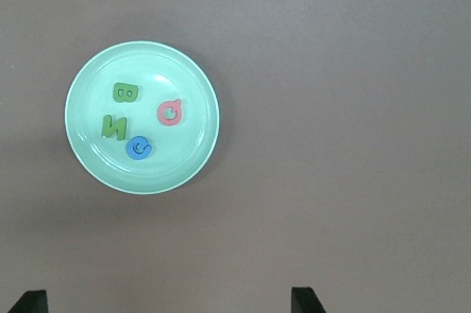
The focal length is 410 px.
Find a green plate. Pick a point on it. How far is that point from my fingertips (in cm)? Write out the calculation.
Where the fingertips would meet: pixel (169, 295), depth ≈ 16.4 cm
Green plate: pixel (141, 109), depth ≈ 54.5 cm
Ahead = object depth - fingertip depth = 54.5 - 16.4 = 38.1 cm
Right of the fingertips ≈ -6.2 cm
Down from the fingertips ≈ -10.8 cm
Straight-line distance = √(ahead² + right² + down²) = √(38.1² + (-6.2)² + (-10.8)²) = 40.1 cm
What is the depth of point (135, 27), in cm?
53.0
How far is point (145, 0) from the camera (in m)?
0.523
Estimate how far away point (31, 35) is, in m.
0.532
